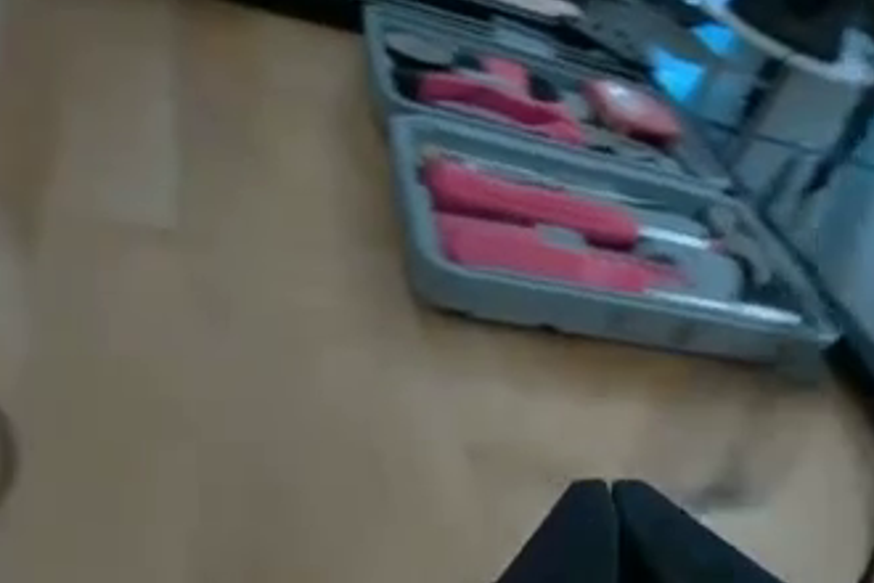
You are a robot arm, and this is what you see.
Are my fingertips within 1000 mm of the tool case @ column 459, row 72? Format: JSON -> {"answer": true}
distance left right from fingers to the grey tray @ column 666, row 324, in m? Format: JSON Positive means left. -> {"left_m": -0.047}
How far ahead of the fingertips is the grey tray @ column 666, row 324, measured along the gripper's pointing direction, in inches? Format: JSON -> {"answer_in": 9.9}
